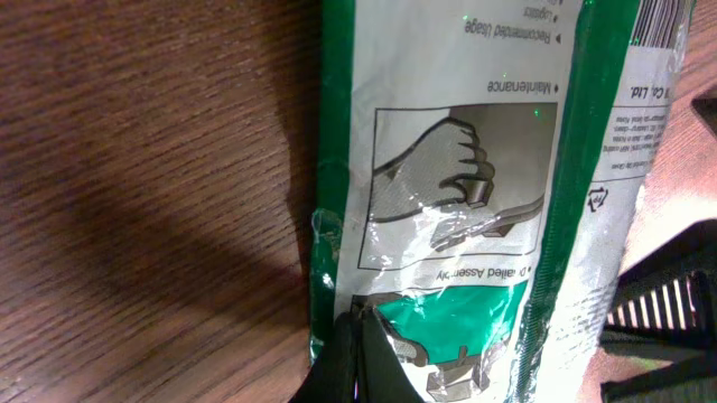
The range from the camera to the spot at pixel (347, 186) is 8 centimetres.
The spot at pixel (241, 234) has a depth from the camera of 8 centimetres.
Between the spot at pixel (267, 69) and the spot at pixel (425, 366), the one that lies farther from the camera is the spot at pixel (425, 366).
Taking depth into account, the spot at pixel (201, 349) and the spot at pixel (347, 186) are 5 centimetres apart.
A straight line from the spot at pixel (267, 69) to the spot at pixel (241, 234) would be 3 centimetres long.
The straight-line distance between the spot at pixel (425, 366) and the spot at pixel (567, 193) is 6 centimetres.
